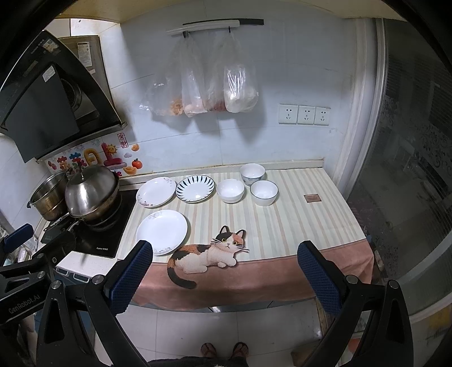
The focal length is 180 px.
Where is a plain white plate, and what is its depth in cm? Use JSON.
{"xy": [162, 231], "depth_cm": 64.7}
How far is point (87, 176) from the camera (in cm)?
55.6
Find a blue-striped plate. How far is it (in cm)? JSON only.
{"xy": [195, 188], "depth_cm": 82.4}
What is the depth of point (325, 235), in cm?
57.6
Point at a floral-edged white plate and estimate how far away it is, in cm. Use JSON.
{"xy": [155, 192], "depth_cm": 83.1}
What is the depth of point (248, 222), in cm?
65.8
